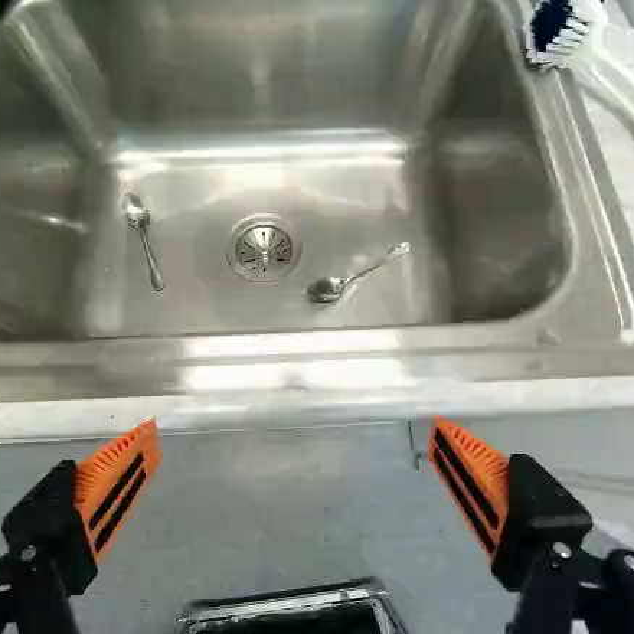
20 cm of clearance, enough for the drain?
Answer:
Yes
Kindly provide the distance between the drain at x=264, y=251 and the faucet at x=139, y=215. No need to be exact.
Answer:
19 cm
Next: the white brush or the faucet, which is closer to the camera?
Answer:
The white brush
